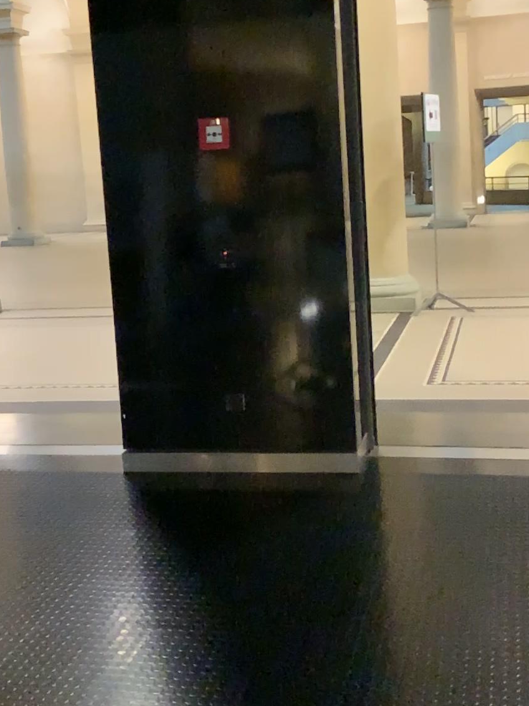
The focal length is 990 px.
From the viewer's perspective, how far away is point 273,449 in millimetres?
4616

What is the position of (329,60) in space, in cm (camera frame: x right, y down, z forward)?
(26, -118, 392)

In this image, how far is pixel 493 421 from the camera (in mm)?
4861

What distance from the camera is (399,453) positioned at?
4.76 meters

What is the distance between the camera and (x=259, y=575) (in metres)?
3.40

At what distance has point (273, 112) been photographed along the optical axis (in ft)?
13.3

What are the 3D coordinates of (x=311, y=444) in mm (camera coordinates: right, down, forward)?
(212, 414, 4559)

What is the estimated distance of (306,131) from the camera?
404 centimetres

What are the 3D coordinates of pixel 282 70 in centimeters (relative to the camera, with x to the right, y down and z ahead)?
(7, -116, 399)

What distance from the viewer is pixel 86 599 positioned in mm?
3333

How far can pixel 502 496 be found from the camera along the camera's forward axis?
3.90m

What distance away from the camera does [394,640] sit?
2929 millimetres
